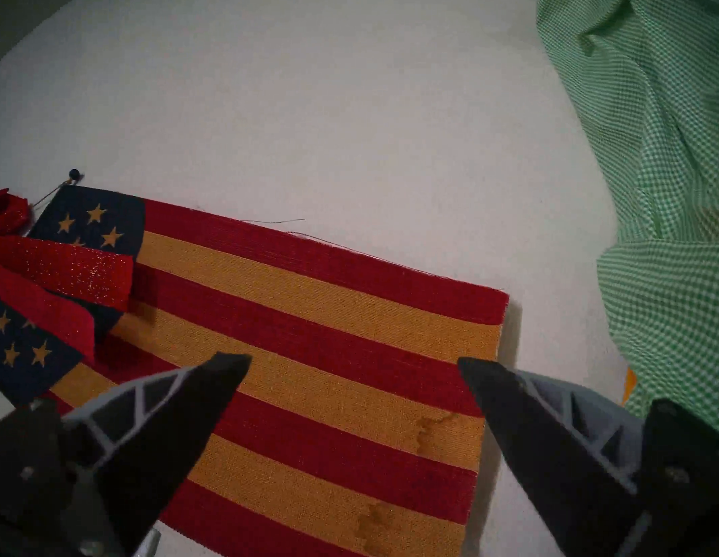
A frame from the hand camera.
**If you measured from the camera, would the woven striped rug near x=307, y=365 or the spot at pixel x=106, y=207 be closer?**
The woven striped rug near x=307, y=365

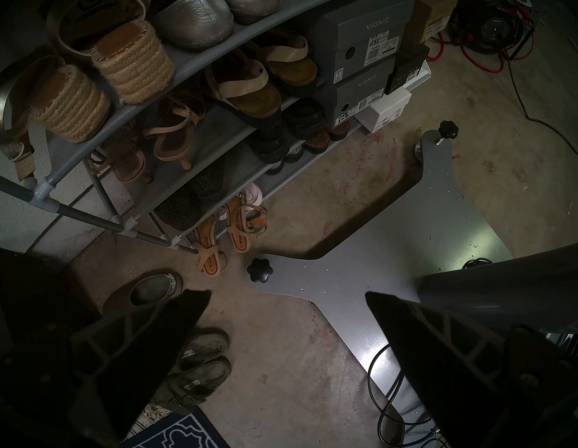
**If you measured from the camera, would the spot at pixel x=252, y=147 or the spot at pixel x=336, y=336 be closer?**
The spot at pixel x=252, y=147

